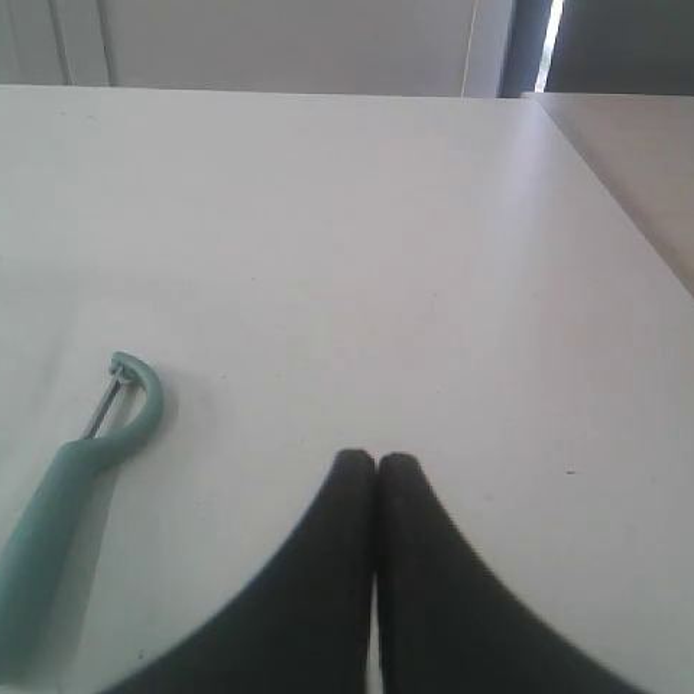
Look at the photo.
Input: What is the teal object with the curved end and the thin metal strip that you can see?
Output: A peeler
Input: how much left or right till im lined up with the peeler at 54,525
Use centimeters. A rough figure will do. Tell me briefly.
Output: Approximately 12 centimetres to the left.
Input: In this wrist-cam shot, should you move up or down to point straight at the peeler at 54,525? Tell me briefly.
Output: Direction: down.
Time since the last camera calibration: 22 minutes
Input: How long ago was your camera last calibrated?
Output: 22 minutes ago
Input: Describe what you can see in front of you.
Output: I see a mostly empty white tabletop with a teal-handled peeler lying on the left side. My dark gripper fingers reach in from the bottom of the view, and there are pale grey panels behind the table.
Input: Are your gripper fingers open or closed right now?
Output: My gripper is closed, with its two fingers together.
